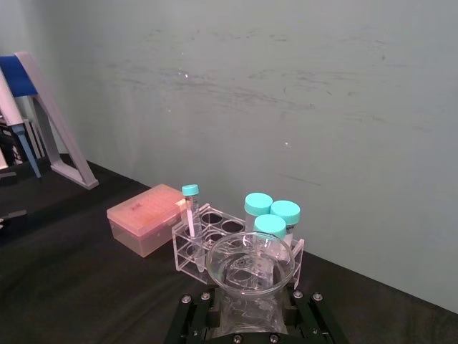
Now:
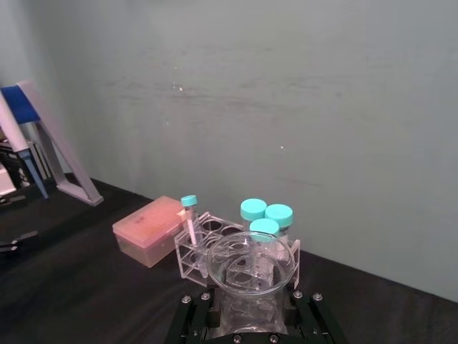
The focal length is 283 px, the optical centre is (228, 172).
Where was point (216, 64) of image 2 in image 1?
[225, 52]
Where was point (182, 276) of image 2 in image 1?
[177, 268]
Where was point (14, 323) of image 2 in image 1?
out of view
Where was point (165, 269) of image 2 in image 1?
[160, 260]
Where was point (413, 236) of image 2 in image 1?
[413, 243]
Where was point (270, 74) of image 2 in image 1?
[281, 67]
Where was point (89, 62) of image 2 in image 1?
[92, 41]
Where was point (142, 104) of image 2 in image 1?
[144, 88]
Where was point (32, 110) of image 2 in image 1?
[29, 82]
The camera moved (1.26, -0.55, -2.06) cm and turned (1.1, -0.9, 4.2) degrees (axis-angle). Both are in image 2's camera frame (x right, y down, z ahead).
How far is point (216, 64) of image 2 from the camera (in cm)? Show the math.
In image 1: (225, 52)
Lens distortion: small
Corrected for the turn = (225, 52) rotated by (-1.1, 0.9, -4.2) degrees = (221, 59)
Shift in x = 221 - 216 = 5 px, too small to triangulate
Depth ≈ 73.2 cm
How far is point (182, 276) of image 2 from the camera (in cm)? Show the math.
In image 1: (177, 268)
Lens distortion: small
Corrected for the turn = (177, 268) rotated by (-1.1, 0.9, -4.2) degrees = (189, 277)
Shift in x = 189 - 182 = 7 px, too small to triangulate
Depth ≈ 42.3 cm
